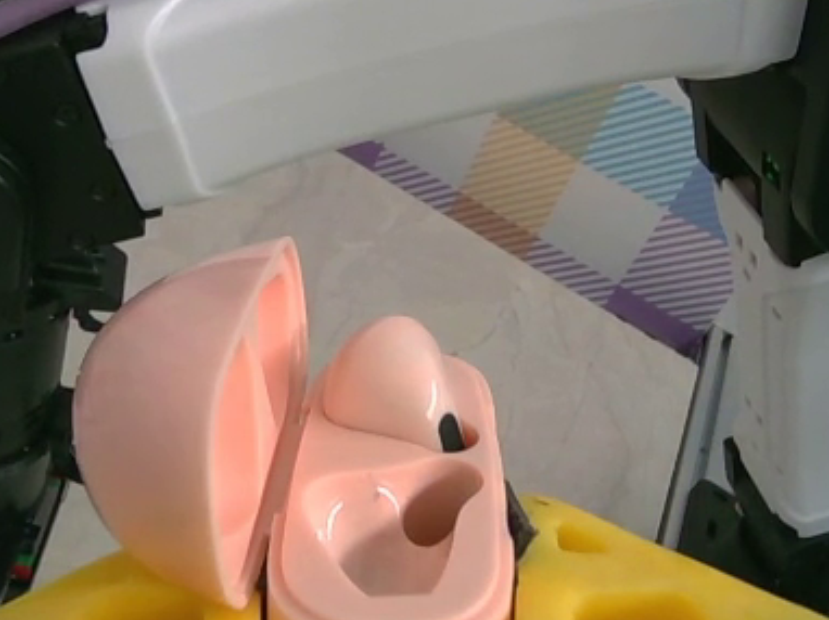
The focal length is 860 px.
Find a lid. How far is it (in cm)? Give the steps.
Location: (192, 378)
Opposite edges: (167, 578), (205, 264)
Apparent size = sqrt((205 - 167)^2 + (578 - 264)^2) = 316 px
Real size: about 2.8 cm
Distance = focal length * real size / apparent size = 860 * 2.8 / 316 = 7.6 cm
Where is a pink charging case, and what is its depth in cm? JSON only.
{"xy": [220, 471], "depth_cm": 6.9}
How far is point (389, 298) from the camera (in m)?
0.642
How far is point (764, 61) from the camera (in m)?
0.225
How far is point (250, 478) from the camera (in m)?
0.074
